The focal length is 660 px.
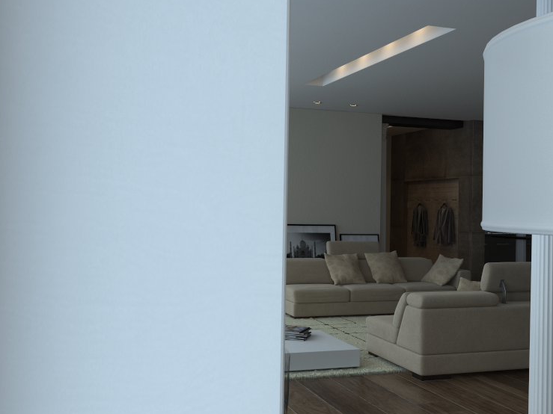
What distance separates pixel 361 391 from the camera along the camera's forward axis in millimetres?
5113

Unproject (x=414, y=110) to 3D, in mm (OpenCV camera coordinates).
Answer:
(2202, -1551, 10617)

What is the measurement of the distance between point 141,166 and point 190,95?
0.27 ft

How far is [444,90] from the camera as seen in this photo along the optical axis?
8849 mm

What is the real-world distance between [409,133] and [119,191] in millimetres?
13478

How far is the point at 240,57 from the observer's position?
25.3 inches

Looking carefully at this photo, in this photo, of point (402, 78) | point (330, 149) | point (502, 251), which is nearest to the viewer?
point (402, 78)

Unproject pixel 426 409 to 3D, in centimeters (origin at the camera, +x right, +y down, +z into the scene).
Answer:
(104, 142, 467)

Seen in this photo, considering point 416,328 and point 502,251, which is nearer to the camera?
point 416,328

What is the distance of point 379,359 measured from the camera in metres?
6.11

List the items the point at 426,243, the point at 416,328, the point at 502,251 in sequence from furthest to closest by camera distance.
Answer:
1. the point at 502,251
2. the point at 426,243
3. the point at 416,328

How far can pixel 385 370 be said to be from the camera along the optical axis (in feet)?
18.7

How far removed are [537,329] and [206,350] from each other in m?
3.27

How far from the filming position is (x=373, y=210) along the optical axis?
11017mm

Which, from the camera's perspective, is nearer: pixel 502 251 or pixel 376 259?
pixel 376 259

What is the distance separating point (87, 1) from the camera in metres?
0.60

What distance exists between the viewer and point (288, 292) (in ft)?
27.5

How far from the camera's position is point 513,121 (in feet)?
3.86

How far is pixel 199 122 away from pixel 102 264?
0.53 ft

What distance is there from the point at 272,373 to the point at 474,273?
1158 centimetres

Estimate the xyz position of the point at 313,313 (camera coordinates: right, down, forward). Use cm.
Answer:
(47, 133, 830)

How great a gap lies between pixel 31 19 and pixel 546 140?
84cm

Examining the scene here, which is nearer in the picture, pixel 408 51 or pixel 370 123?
pixel 408 51
